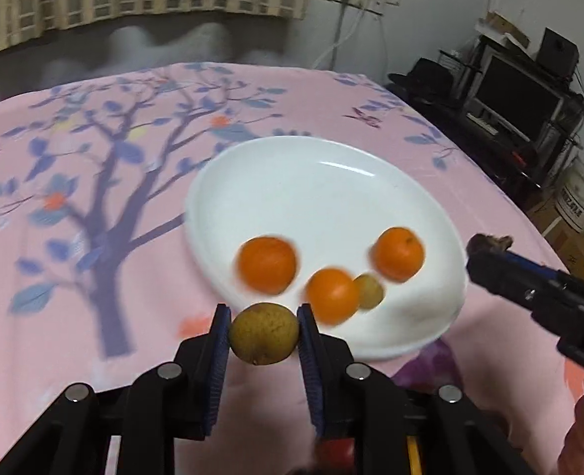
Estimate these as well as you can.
Along the camera's viewing axis, the small olive-brown fruit at (370, 291) is 8.4 in out.
The z-distance from the camera to the white plate at (317, 190) is 12.5 in.
The depth of the flowered pink tablecloth at (43, 260) is 7.5 in.
The point at (455, 334) is at a depth of 9.3 in.
Taking depth into account, the small olive-brown fruit at (370, 291) and the point at (229, 248) are 4.4 in apart.
Comparing how far the point at (191, 237) and the point at (229, 248) are from the camera, the farther is the point at (229, 248).
